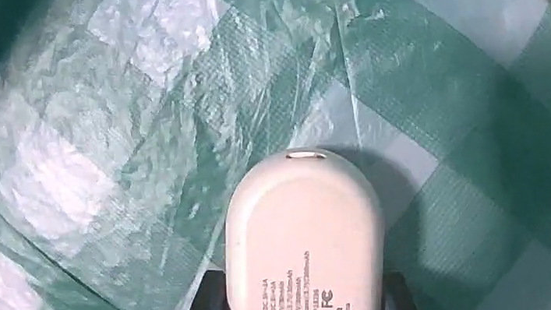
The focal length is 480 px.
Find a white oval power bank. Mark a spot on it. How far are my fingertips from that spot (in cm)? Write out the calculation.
Where the fingertips would meet: at (305, 298), depth ≈ 12.9 cm
White oval power bank: at (305, 215), depth ≈ 10.4 cm
Ahead = object depth - fingertip depth = 10.4 - 12.9 = -2.5 cm
Right of the fingertips ≈ 0.0 cm
Down from the fingertips ≈ -2.6 cm
Straight-line distance = √(ahead² + right² + down²) = √((-2.5)² + 0.0² + (-2.6)²) = 3.6 cm
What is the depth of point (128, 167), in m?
0.130
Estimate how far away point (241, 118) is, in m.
0.126
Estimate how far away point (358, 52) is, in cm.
12.1
